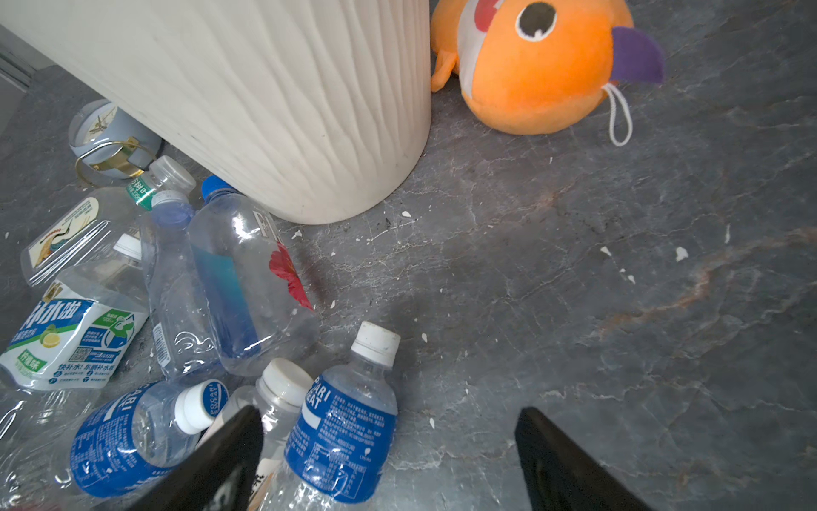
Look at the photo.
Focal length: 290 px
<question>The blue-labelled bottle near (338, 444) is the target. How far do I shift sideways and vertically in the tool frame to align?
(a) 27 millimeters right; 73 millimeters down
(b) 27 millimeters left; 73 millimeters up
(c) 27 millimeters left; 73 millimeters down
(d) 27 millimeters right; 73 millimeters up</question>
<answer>(c)</answer>
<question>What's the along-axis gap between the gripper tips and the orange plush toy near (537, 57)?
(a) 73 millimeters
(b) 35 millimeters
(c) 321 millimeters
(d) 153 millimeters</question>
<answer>(d)</answer>
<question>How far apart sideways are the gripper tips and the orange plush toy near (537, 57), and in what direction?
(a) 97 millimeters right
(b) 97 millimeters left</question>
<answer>(a)</answer>
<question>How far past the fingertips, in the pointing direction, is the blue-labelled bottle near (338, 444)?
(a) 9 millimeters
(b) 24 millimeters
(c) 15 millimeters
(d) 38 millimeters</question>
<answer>(d)</answer>
